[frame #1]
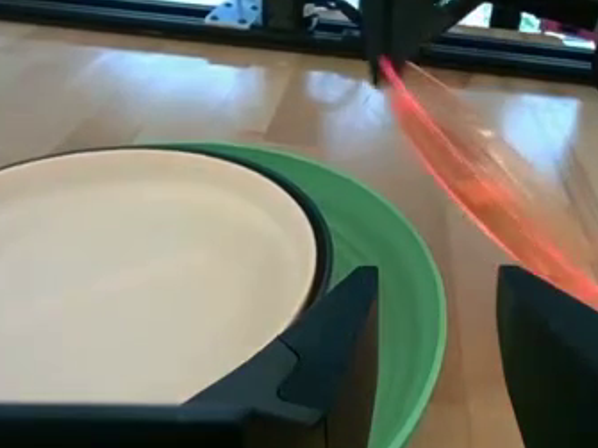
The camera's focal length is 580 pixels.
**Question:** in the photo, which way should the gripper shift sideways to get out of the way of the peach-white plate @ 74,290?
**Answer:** Right

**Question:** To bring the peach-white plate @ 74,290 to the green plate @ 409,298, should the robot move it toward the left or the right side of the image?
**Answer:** Right

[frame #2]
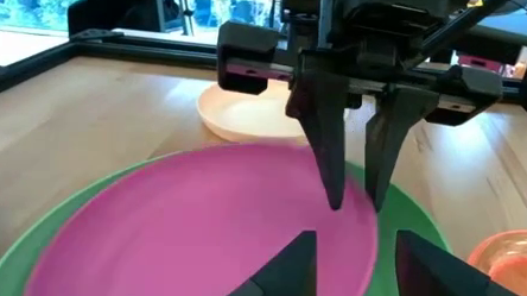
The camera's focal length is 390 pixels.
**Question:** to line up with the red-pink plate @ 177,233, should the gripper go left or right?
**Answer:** Left

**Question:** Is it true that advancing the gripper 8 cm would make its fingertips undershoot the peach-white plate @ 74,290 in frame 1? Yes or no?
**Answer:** Yes

